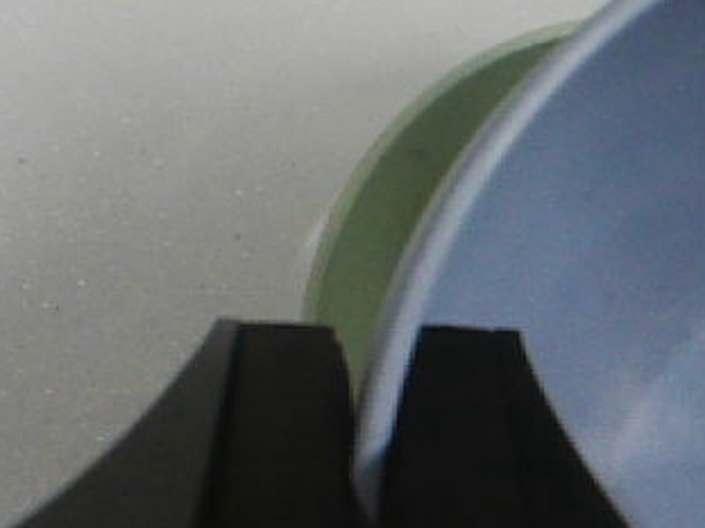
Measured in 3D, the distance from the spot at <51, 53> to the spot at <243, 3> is 1.8 inches.
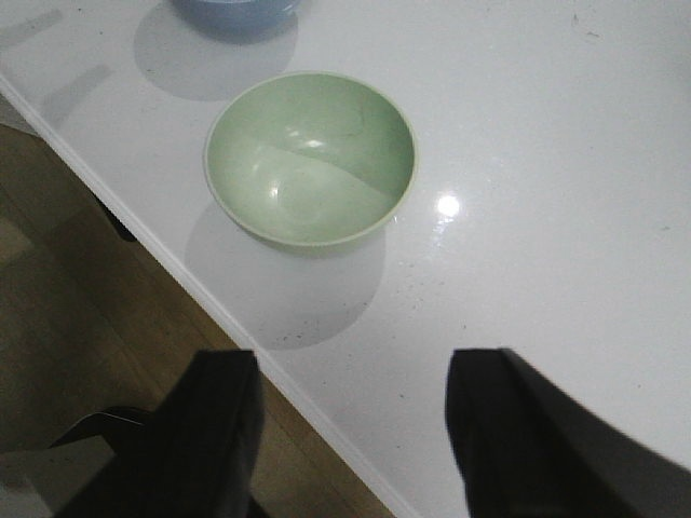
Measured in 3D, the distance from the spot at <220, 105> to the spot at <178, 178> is 2.9 inches.
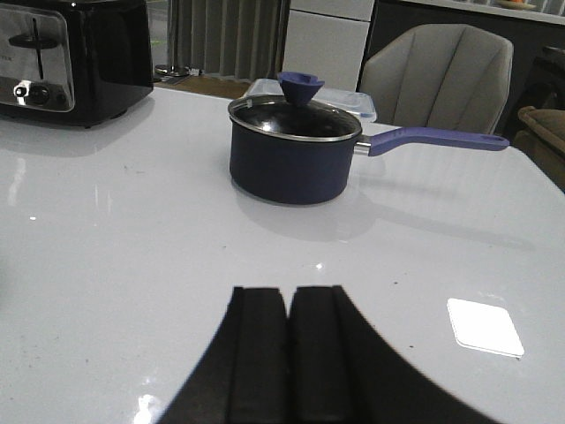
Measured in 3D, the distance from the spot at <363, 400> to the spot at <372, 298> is 13.4 inches.
